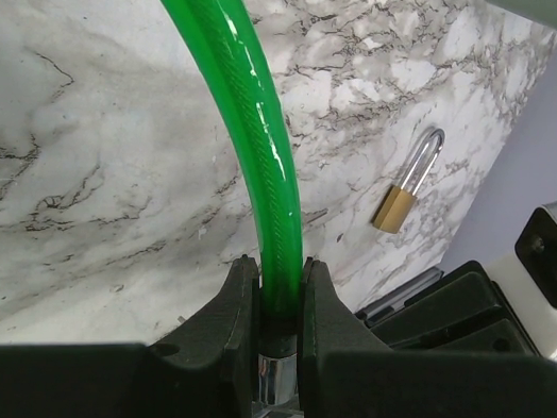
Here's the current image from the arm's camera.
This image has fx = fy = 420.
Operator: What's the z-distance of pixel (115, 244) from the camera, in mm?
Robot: 195 mm
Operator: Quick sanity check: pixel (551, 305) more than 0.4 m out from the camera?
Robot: no
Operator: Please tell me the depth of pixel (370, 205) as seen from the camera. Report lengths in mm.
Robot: 391 mm
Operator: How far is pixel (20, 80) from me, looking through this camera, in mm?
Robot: 136 mm
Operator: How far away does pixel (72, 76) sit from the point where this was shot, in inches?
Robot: 5.7 in
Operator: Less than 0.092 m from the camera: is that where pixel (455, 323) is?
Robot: no
